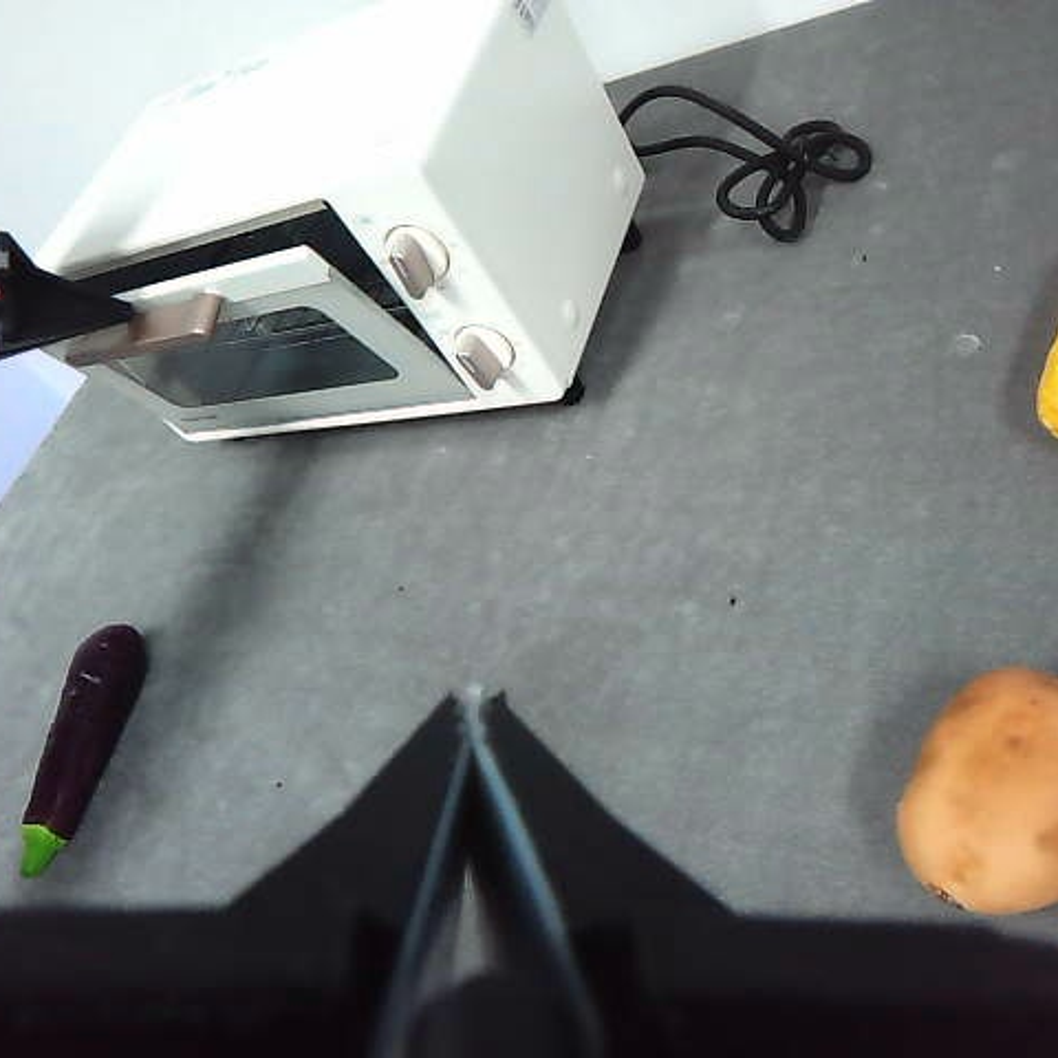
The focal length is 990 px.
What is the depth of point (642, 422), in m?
0.60
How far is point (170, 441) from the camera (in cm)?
87.6
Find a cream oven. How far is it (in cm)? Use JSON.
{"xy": [400, 155], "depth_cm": 49.3}
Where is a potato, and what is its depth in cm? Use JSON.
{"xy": [1015, 790], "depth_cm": 33.0}
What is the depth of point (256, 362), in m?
0.68
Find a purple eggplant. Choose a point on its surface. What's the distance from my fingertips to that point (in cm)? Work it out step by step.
Where the fingertips would meet: pixel (480, 717), depth ≈ 13.4 cm
Purple eggplant: pixel (84, 739), depth ≈ 64.5 cm
Ahead = object depth - fingertip depth = 64.5 - 13.4 = 51.1 cm
Right of the fingertips ≈ -25.6 cm
Down from the fingertips ≈ 11.3 cm
Total distance = √(ahead² + right² + down²) = √(51.1² + (-25.6)² + 11.3²) = 58.3 cm
